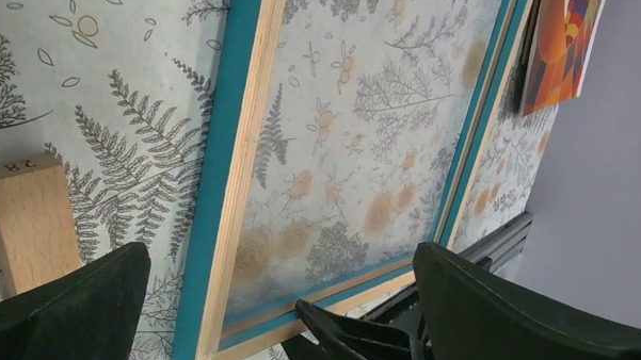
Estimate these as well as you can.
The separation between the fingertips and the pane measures 8 inches.
